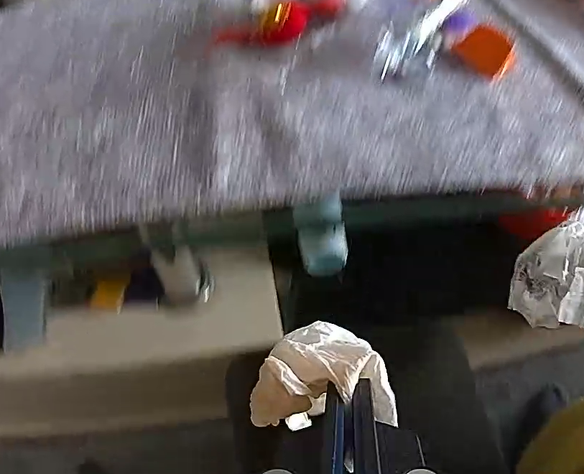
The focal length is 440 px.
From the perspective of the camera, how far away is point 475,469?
27.2 cm

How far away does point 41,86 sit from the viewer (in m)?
0.29

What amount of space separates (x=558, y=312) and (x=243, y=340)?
25.2 centimetres

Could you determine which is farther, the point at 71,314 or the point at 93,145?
the point at 71,314

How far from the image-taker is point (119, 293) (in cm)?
36.1

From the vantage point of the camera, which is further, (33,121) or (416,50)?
(416,50)

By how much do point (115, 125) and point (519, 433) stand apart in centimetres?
58.1

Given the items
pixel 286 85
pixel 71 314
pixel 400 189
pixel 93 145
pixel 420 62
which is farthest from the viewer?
pixel 71 314

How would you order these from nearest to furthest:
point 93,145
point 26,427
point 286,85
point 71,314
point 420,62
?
point 93,145, point 286,85, point 420,62, point 71,314, point 26,427

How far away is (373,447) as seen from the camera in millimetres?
83

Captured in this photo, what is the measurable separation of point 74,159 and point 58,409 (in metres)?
0.31

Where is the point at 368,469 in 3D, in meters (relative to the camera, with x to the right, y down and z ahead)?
(0.014, 0.045, 0.077)

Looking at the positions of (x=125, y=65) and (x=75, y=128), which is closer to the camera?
(x=75, y=128)

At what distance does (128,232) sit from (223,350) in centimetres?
16.7

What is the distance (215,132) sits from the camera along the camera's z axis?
246 mm

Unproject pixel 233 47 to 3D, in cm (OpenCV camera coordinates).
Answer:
(-4.7, -14.4, 31.3)

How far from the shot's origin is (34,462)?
460 millimetres

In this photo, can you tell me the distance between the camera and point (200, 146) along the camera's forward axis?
23.9 cm

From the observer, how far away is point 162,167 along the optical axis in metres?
0.23

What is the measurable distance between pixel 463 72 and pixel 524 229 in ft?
0.66

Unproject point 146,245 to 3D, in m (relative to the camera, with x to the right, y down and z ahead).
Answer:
(-0.071, 0.003, 0.209)

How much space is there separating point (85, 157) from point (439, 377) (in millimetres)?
297

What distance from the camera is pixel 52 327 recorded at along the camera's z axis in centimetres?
34.2
